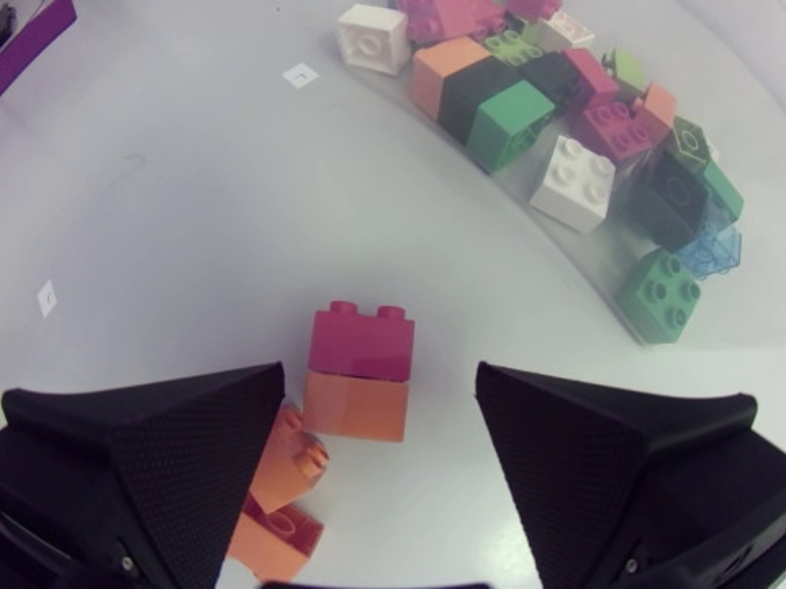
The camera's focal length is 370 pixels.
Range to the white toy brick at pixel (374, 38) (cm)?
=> Looks like 15.3 cm.
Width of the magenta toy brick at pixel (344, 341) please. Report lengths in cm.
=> It measures about 1.8 cm.
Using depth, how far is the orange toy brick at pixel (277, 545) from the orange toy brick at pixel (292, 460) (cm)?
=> Approximately 3.2 cm.
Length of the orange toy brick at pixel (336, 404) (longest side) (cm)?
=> 3.1 cm, roughly.
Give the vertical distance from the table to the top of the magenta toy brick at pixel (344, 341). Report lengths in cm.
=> It reaches 3.2 cm.
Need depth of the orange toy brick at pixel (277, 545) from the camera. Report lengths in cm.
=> Roughly 9.4 cm from the viewpoint.
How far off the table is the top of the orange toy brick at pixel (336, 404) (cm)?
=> It reaches 3.2 cm.
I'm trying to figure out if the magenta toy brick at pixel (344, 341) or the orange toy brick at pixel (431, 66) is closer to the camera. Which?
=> It looks like the magenta toy brick is nearer.
